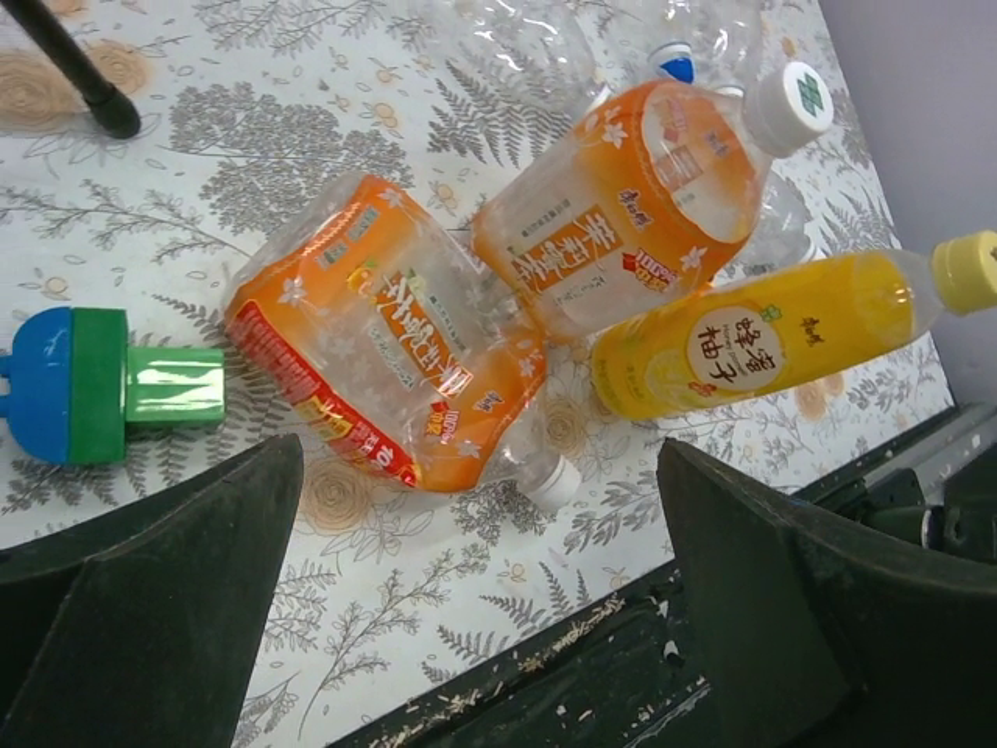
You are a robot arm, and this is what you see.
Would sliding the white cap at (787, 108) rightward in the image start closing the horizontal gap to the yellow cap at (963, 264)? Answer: yes
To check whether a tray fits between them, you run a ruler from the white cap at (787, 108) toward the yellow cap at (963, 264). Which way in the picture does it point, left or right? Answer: right
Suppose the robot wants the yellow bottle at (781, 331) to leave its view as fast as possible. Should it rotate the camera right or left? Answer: left
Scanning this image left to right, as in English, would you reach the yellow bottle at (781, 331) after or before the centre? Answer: after
